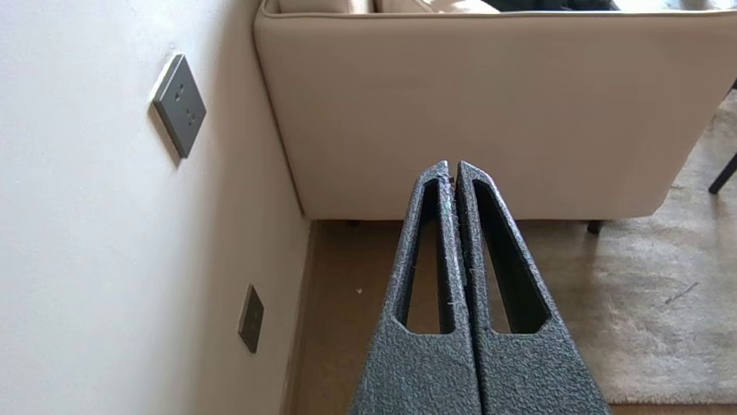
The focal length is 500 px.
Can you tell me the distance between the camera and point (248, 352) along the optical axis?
2.672 feet

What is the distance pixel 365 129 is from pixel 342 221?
1.524 feet

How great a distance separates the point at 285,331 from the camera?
1.047 meters

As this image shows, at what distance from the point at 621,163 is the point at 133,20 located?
2.968ft

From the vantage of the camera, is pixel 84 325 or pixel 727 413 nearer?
pixel 84 325

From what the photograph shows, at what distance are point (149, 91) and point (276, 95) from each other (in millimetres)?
410

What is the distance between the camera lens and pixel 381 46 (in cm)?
82.1

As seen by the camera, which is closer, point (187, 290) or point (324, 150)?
point (187, 290)

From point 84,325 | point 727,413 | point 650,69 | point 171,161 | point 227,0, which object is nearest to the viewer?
point 84,325

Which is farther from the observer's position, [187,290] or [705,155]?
[705,155]

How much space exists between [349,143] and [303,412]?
0.574m

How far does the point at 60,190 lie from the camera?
0.391m

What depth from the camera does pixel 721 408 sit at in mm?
1004

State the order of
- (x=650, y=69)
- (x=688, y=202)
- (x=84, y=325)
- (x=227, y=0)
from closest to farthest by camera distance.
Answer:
(x=84, y=325) < (x=227, y=0) < (x=650, y=69) < (x=688, y=202)

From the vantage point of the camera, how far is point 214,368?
2.233 ft

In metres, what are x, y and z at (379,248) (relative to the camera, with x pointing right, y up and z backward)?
(0.030, -0.108, -1.321)

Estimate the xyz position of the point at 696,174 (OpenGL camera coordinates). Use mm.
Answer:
(955, 96, -1391)

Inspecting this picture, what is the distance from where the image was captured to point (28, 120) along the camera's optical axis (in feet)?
1.178

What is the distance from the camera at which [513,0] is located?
1.136 metres

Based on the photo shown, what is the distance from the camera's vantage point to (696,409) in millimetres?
1007

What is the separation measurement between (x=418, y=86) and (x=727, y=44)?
1.682 ft

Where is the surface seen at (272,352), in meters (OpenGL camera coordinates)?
(-0.178, -0.270, -0.958)

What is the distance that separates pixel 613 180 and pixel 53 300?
1.010m
